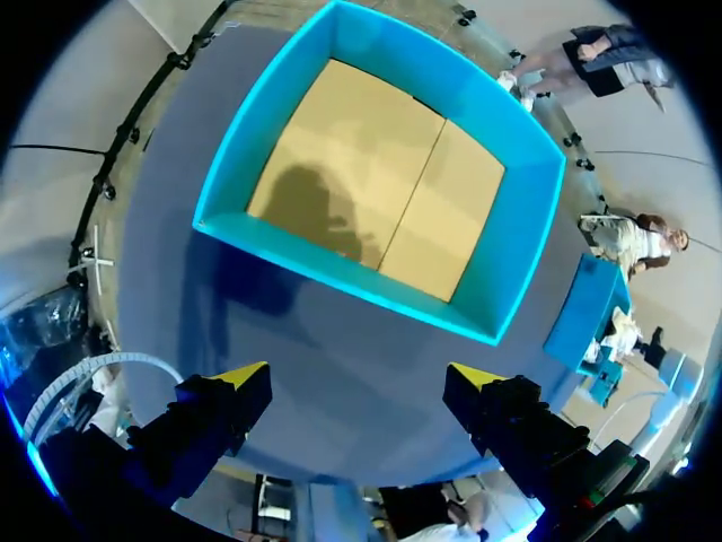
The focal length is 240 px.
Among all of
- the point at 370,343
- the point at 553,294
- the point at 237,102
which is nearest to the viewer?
the point at 237,102

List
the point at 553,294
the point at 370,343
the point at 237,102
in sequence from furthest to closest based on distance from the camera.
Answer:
the point at 553,294, the point at 370,343, the point at 237,102

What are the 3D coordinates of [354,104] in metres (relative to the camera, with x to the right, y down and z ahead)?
(-0.006, -0.252, 0.283)

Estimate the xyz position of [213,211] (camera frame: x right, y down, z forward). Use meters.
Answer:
(-0.143, -0.064, 0.198)

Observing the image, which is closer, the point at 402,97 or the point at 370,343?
the point at 402,97

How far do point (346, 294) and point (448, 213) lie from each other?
0.673 ft

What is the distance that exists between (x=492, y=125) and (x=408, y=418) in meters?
0.590

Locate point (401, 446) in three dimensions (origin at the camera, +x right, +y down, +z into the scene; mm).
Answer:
(109, 443, 501)

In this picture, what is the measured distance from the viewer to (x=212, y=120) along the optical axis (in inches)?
9.95

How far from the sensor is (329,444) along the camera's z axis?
45.4cm

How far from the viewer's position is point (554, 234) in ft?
1.363

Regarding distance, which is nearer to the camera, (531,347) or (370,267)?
(370,267)

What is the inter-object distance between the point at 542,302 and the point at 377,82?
0.582m

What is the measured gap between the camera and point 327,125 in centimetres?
28.8

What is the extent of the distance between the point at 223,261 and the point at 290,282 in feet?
0.359

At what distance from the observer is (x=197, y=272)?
313mm

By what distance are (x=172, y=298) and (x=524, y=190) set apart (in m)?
0.604

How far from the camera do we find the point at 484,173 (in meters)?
0.345

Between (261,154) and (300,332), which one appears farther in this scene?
(300,332)

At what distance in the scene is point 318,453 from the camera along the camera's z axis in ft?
1.508

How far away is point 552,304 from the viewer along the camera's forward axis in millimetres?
471

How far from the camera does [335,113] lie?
0.932ft

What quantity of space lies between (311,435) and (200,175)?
1.783 feet
